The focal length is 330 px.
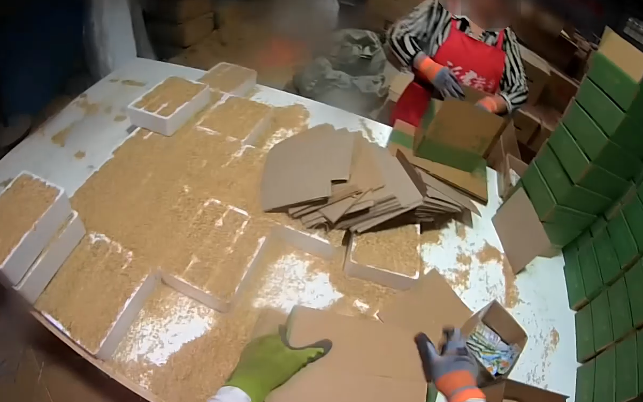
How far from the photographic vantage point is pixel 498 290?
2.979 ft

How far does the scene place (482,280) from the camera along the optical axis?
0.92 meters

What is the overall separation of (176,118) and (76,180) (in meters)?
0.39

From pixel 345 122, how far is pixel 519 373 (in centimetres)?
108.9

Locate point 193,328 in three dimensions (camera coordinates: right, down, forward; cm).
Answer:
(-28.0, 28.3, 64.8)

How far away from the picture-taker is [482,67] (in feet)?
3.68

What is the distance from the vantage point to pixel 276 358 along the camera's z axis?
412mm

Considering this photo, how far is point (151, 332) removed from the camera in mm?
616

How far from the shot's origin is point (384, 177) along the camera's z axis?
2.671ft

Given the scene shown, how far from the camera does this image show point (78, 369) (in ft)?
3.31

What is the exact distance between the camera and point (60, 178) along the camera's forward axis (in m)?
0.81

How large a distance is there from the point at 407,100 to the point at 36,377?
219.8 cm

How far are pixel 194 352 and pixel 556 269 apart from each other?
1282 millimetres

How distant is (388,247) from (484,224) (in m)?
0.49

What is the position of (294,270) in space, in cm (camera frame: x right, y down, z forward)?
(-6.7, 17.5, 80.9)

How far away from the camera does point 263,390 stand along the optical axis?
0.36 metres

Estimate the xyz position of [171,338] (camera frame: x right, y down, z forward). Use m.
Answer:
(-0.323, 0.303, 0.619)
